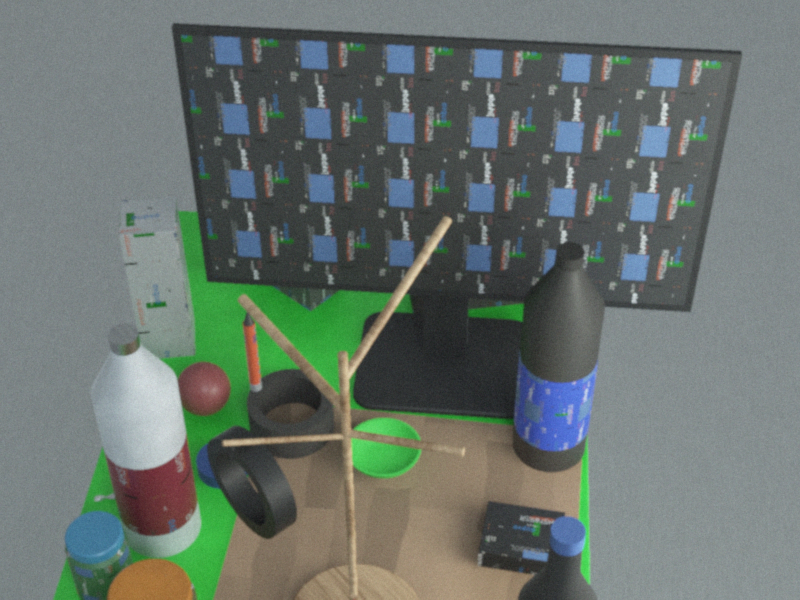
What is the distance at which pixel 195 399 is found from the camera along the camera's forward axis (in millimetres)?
1629

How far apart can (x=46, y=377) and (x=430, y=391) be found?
1.254 m

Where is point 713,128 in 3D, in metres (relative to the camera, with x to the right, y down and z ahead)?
(0.332, -0.182, 1.436)

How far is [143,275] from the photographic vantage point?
5.387ft

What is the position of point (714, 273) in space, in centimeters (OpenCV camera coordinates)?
(67.6, -5.7, 291.2)

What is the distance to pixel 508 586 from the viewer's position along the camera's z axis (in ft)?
4.881

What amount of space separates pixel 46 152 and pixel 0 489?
102.1 centimetres

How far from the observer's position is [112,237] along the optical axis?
9.857 ft

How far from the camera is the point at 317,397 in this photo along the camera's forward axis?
1653 millimetres

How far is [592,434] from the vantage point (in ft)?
8.479

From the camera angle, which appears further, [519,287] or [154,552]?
[519,287]

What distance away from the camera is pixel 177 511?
147.9cm

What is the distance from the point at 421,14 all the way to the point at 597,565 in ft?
5.958

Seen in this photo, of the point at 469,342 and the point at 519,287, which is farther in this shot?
the point at 469,342

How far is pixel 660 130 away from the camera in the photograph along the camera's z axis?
4.739 ft

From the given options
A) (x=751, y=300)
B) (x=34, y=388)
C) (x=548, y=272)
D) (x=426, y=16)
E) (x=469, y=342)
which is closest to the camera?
(x=548, y=272)

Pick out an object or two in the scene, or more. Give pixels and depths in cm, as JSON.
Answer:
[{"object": "bottle", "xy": [557, 364], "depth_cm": 147.6}]

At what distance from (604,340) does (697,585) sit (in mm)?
602
